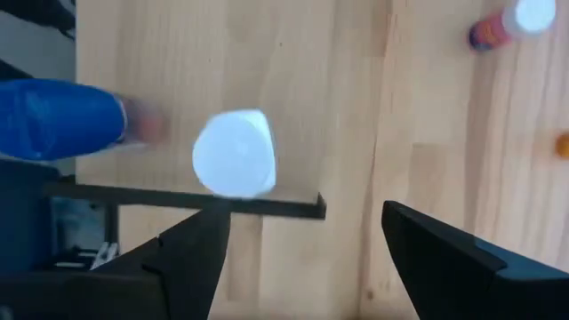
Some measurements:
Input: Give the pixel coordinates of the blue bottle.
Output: (58, 120)
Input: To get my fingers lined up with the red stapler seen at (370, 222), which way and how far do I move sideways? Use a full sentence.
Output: I can't see the red stapler here.
